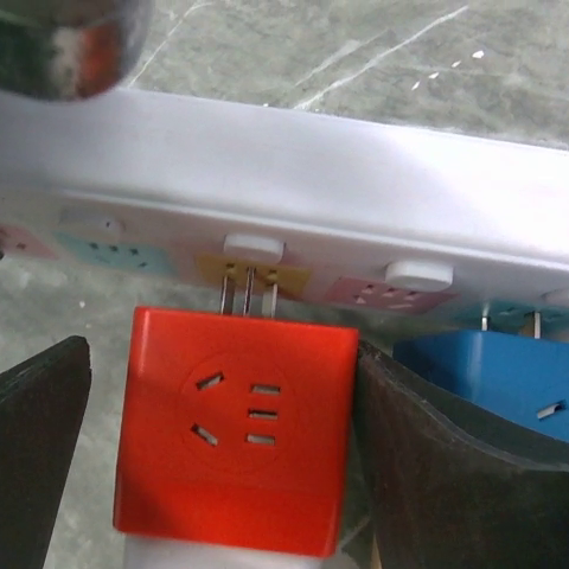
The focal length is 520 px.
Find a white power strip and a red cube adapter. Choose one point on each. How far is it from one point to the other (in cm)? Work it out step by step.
White power strip: pixel (119, 180), depth ≈ 11.4 cm
Red cube adapter: pixel (241, 382), depth ≈ 13.0 cm
Offset across the image ≈ 5.5 cm
Depth offset = 13.0 − 11.4 = 1.6 cm
Straight-line distance = √(offset across the image² + depth offset²) = √(5.5² + 1.6²) = 5.7 cm
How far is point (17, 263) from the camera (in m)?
0.253
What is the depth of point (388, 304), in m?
0.153
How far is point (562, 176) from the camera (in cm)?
11.7
